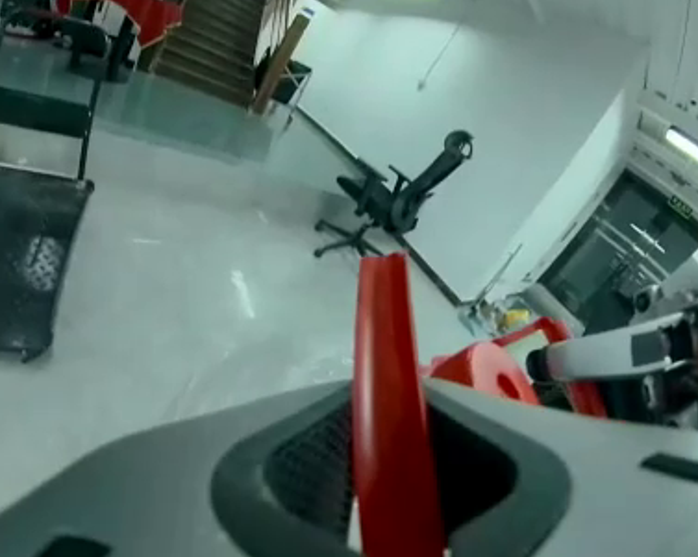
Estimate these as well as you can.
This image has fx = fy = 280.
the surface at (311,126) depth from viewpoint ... 3.9 m
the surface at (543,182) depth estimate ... 1.8 m
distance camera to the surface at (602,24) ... 1.2 m
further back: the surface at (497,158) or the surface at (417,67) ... the surface at (417,67)
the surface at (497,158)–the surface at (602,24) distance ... 1.6 m
